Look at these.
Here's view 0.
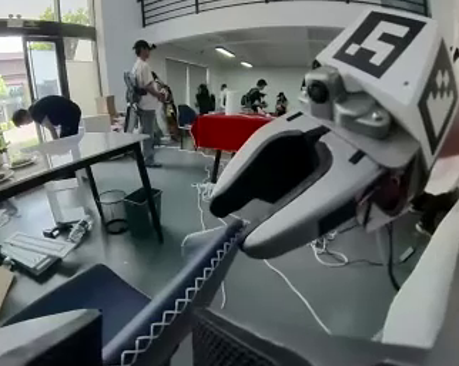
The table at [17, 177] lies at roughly 1.5 ft from the camera.
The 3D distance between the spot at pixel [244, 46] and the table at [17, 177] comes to 21.6 ft.
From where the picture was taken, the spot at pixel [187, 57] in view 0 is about 20.5 ft away.
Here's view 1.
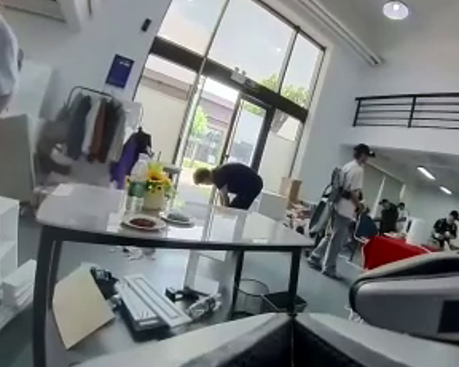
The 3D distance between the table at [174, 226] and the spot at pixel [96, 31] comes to 12.4 ft.
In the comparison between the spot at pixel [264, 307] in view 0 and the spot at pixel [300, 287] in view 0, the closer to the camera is the spot at pixel [264, 307] in view 0.
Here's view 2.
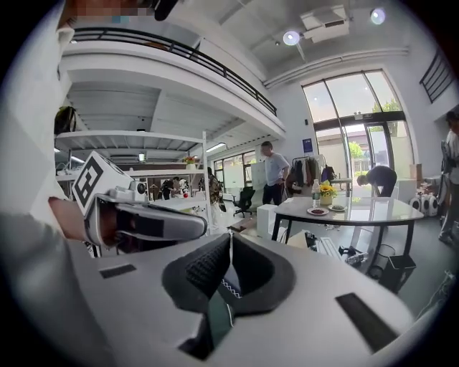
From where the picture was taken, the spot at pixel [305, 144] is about 10.4 ft away.
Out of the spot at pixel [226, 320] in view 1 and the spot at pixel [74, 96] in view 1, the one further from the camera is the spot at pixel [74, 96] in view 1.
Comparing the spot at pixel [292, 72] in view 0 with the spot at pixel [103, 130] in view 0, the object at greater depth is the spot at pixel [292, 72] in view 0.
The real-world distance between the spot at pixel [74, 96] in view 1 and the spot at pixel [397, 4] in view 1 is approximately 18.7 ft.
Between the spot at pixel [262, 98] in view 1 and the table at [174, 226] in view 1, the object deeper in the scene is the spot at pixel [262, 98] in view 1.
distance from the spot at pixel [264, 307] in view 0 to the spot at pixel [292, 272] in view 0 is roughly 1.1 ft
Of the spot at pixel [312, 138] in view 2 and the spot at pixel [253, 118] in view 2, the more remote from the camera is the spot at pixel [312, 138] in view 2.
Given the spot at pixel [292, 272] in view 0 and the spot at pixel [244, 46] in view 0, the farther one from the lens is the spot at pixel [244, 46] in view 0.
